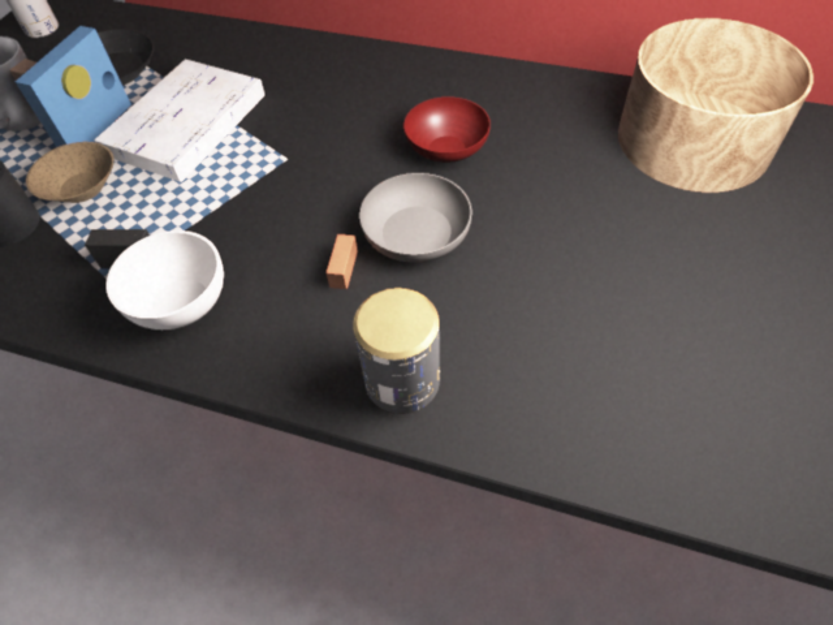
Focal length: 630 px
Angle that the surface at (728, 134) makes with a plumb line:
0 degrees
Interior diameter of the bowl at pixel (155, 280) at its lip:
4.4 inches
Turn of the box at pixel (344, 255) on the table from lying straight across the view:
81 degrees
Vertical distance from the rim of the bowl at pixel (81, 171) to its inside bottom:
1.1 inches
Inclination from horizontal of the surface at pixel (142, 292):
46 degrees
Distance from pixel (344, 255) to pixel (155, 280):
8.4 inches
